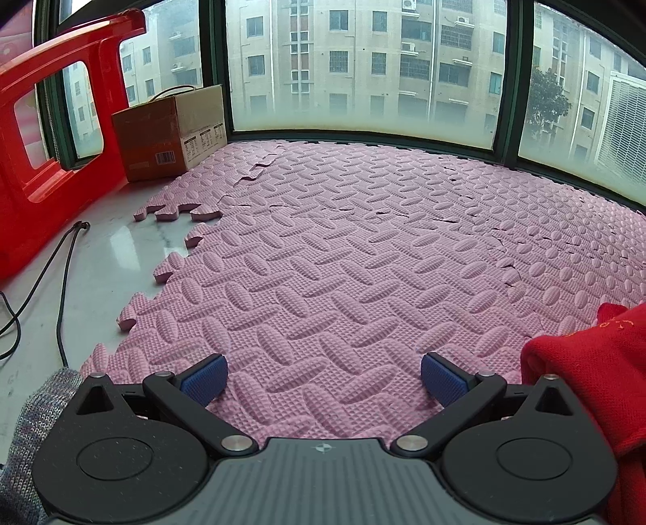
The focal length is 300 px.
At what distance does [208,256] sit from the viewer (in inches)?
9.67

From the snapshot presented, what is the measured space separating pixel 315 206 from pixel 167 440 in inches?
11.25

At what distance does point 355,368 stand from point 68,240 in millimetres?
411

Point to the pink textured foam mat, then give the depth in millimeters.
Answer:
[343,242], 259 millimeters

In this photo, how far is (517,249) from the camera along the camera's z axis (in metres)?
0.26

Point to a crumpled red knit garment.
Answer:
(597,371)

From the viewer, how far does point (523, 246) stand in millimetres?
261

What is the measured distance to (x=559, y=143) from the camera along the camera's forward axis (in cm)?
45.9

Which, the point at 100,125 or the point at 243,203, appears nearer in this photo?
the point at 243,203

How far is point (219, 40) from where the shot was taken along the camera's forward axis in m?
0.44

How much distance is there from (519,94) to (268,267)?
56.7cm

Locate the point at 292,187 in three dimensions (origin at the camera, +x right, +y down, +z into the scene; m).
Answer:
(-0.040, -0.118, 0.353)

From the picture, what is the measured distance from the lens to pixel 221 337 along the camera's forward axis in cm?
17.7

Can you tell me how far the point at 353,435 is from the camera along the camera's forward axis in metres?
0.13

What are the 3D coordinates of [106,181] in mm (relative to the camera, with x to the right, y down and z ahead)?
(-404, -191, 422)

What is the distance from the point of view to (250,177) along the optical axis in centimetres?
38.3

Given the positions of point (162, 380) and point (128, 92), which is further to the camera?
point (128, 92)

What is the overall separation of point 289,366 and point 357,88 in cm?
56.0

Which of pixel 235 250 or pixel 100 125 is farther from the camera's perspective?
pixel 100 125
